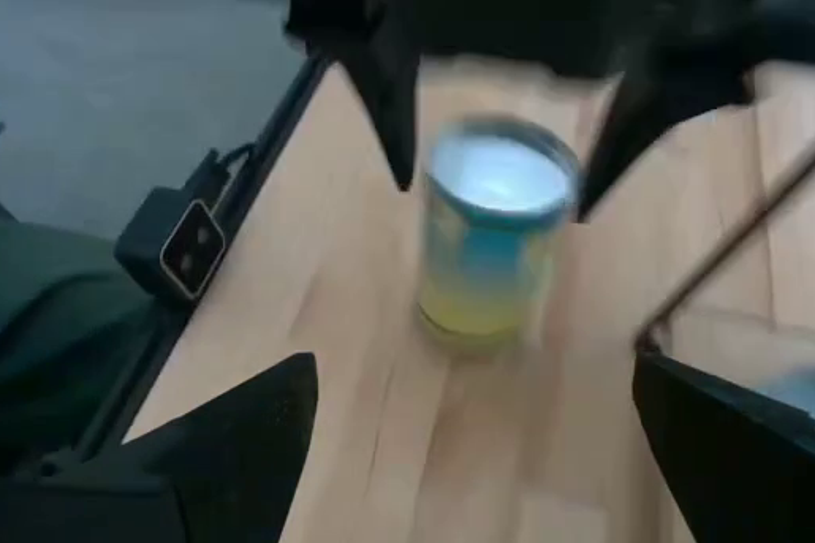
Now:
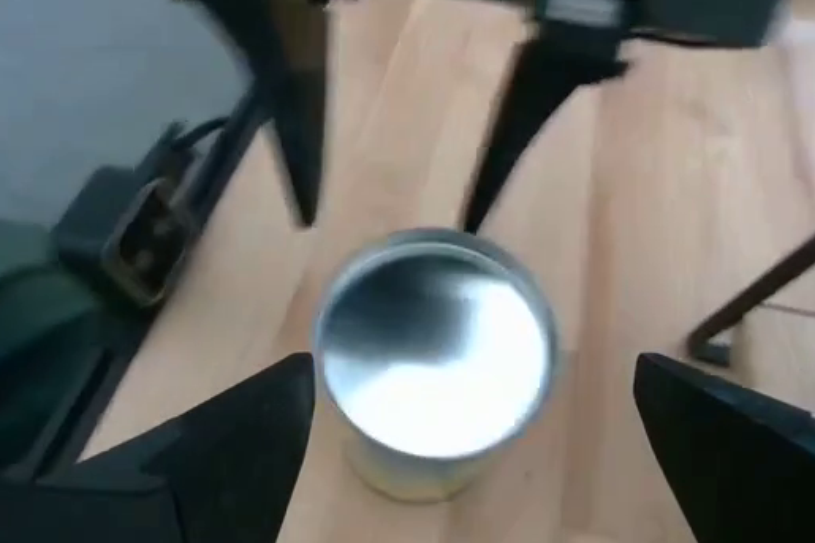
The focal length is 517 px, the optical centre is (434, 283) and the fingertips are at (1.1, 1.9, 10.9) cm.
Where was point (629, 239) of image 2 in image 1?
[594, 251]
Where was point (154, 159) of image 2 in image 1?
[198, 178]
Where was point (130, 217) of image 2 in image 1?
[179, 228]
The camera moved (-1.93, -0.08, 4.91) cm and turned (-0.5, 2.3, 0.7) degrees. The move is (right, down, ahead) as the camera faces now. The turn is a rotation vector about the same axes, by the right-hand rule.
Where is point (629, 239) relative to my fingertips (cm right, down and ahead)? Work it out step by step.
Same point in image 1: (594, 251)
Lens distortion: small
Corrected for the turn = (594, 251) rotated by (0.5, -2.3, -0.7) degrees = (571, 245)
Shift in x = 571 − 629 = -58 px
Pixels from centre = 571 − 434 = 137 px
Depth = (focal length × move right − pixels from centre × move ahead) / shift = (517 × (-1.93) − 137 × 4.91) / (-58) = (-997.81 − 672.67) / (-58) = -1670.48 / (-58) = 28.8 cm
Right of the camera = (x − centre x) × depth / focal length = (629 − 434) × 28.8 / 517 = 10.9 cm
Down from the camera = (y − centre y) × depth / focal length = (239 − 283) × 28.8 / 517 = -2.5 cm
Offset = (right, down, depth) − fingertips = (10.9, -2.5, 28.8) − (1.1, 1.9, 10.9) = (9.8, -4.4, 17.9) cm
If I closed now, would that point be between the fingertips? no
